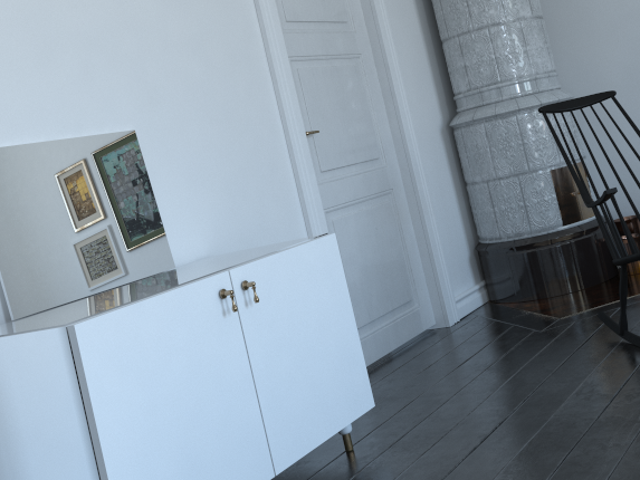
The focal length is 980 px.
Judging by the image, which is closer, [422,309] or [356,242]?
[356,242]

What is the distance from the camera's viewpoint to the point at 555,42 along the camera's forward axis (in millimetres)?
5668

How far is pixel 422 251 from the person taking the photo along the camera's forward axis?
5.19m

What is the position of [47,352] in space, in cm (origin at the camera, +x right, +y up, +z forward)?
(-66, -27, 251)

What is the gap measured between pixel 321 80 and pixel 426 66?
41.8 inches

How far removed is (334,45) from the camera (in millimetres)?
4818

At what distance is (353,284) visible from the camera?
463cm

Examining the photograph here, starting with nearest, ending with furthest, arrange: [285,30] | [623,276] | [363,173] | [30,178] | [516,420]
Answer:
[30,178] → [516,420] → [623,276] → [285,30] → [363,173]

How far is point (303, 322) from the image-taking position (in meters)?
3.20

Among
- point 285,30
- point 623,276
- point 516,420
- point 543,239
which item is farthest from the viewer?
point 543,239

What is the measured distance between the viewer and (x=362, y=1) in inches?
201

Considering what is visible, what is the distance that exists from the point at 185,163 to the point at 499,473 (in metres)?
1.62

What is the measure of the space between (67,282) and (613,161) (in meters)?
3.58

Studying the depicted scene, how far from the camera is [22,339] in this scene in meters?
2.54

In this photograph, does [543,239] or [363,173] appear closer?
[363,173]

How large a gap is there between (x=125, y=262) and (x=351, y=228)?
158 centimetres

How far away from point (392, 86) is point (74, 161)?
7.43 ft

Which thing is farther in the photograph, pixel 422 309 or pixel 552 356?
pixel 422 309

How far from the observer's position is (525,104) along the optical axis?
5193 mm

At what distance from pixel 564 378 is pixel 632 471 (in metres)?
1.04

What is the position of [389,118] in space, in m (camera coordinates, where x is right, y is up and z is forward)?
(0.36, 0.64, 5.15)

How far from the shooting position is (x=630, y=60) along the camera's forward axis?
5.45 m

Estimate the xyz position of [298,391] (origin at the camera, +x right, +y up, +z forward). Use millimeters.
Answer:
(-61, -460, 3132)
